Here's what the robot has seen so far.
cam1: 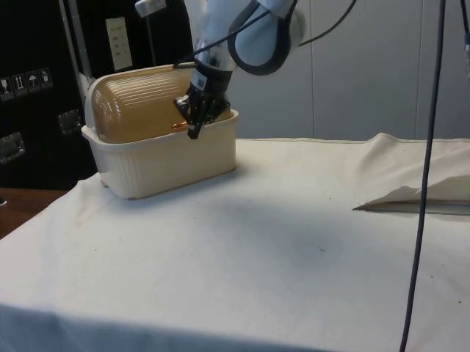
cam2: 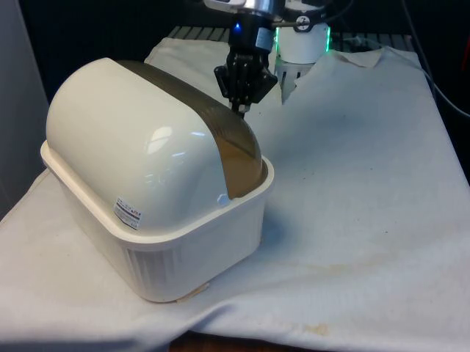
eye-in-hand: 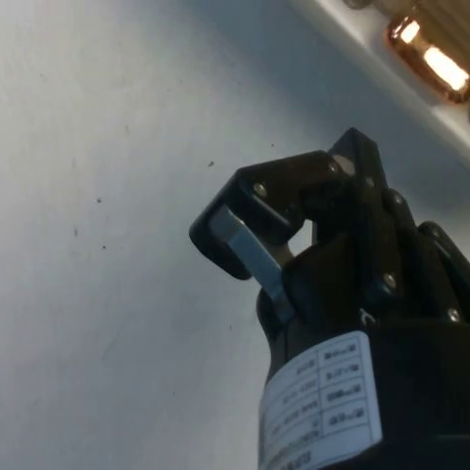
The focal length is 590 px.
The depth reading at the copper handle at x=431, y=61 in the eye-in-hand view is 24.0 cm.
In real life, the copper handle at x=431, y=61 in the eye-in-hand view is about 4.5 cm long.
